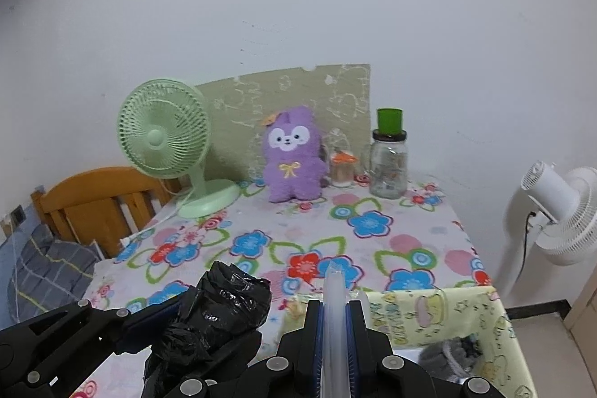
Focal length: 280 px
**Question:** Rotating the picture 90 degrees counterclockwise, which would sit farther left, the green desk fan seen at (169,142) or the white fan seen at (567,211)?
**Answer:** the green desk fan

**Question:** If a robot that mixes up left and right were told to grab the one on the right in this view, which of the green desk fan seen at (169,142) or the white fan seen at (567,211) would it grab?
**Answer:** the green desk fan

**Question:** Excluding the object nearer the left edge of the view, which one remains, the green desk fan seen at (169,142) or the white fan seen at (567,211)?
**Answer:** the white fan

